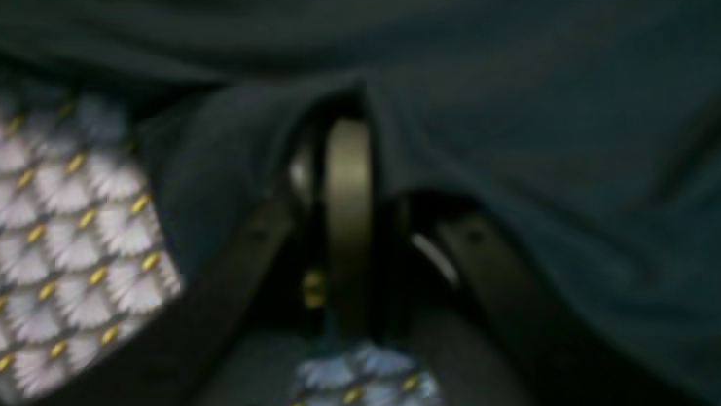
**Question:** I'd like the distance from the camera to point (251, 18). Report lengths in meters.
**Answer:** 0.232

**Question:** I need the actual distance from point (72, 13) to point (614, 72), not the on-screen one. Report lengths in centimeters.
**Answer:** 23.8

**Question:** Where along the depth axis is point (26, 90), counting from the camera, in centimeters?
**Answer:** 25.8

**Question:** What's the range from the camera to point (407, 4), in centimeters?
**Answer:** 22.5

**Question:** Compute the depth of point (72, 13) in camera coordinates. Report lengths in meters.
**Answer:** 0.240

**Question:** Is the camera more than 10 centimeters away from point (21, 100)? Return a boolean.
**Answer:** True

